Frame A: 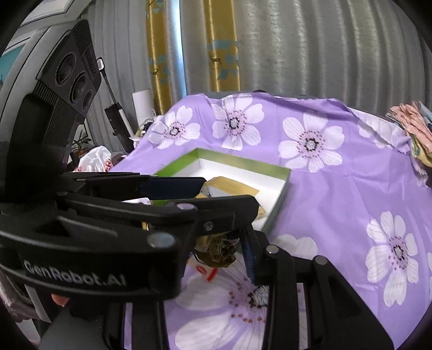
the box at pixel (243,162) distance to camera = 41.0 centimetres
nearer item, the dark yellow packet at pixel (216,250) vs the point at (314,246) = The dark yellow packet at pixel (216,250)
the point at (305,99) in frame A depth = 44.9 centimetres
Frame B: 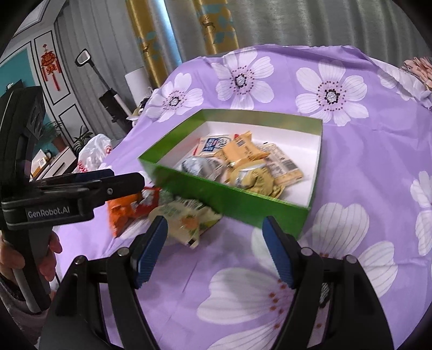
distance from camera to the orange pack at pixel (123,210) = 23.8 centimetres
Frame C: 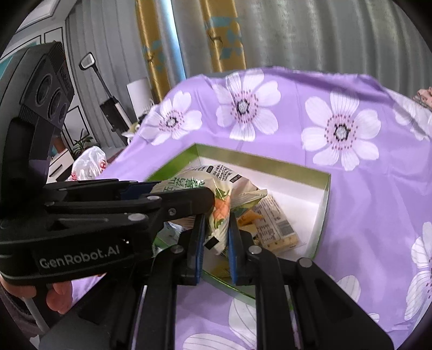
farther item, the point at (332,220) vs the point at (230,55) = The point at (230,55)
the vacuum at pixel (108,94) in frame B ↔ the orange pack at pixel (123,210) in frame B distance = 129.2 centimetres
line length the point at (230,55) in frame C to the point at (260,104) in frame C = 55.6 centimetres
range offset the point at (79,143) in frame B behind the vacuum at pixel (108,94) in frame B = 65.5 centimetres
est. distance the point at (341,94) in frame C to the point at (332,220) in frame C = 34.5 centimetres
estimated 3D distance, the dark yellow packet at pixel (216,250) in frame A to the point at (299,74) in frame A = 102.8 centimetres
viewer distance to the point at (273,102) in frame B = 47.5 centimetres
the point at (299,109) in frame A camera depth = 49.7 centimetres
